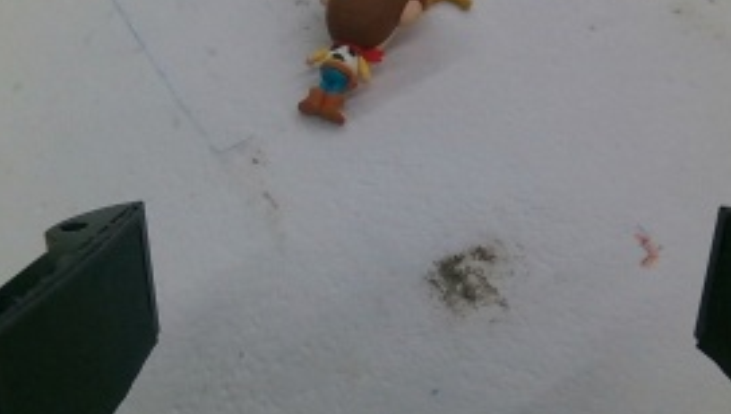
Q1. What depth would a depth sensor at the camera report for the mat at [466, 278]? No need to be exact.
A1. It's 17 cm away.

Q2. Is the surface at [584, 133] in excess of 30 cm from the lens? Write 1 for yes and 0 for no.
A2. 0

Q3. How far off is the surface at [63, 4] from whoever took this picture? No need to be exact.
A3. It's roughly 23 cm from the lens.

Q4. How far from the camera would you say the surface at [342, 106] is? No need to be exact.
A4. It's about 20 cm away.

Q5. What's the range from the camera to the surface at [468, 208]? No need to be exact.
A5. The surface at [468, 208] sits about 18 cm away.

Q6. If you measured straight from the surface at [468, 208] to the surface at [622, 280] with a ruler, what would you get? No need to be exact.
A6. 5 cm or so.

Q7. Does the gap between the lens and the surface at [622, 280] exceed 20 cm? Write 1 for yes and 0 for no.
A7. 0

